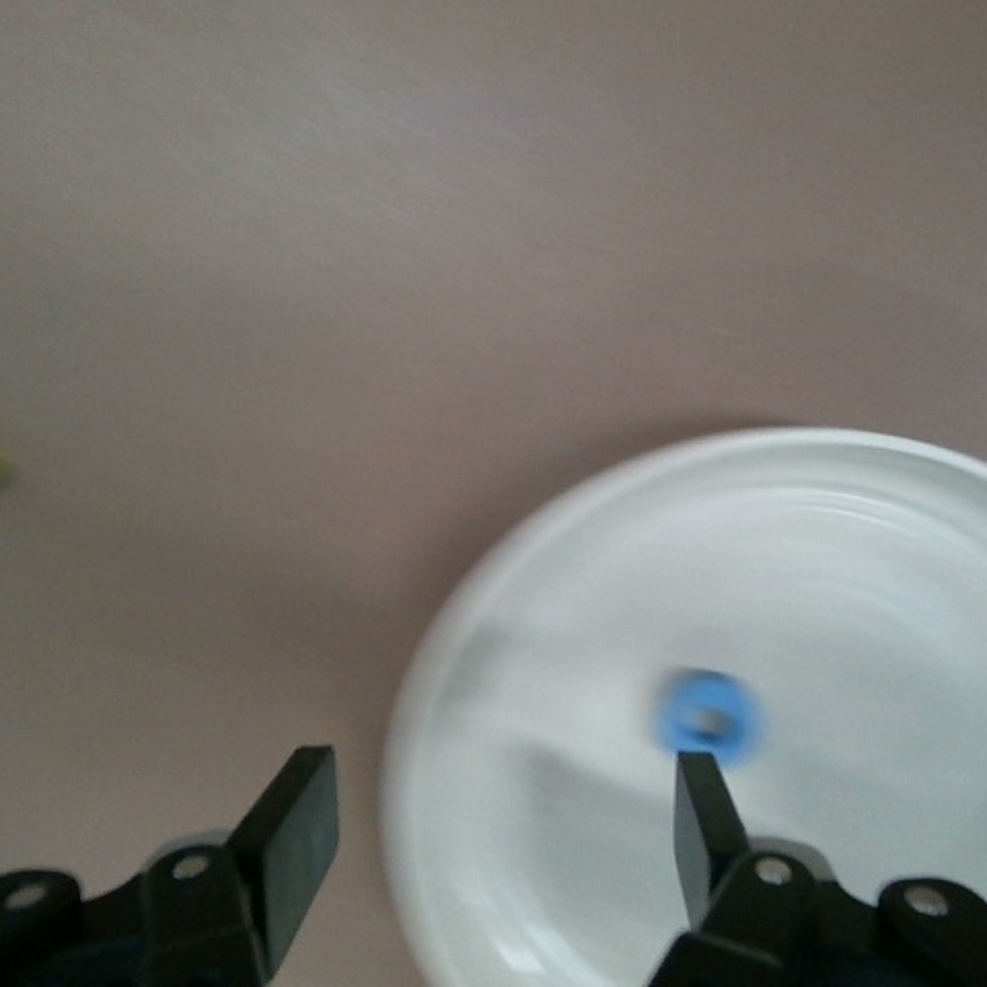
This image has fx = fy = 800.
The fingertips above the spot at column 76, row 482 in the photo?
No.

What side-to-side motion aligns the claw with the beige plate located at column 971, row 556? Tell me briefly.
Close to 11.3 centimeters to the right.

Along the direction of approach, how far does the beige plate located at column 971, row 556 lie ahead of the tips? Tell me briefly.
Looks like 3.8 centimeters.

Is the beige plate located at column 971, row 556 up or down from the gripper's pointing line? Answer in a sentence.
Shift up.

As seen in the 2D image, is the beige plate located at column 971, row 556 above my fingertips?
Yes.

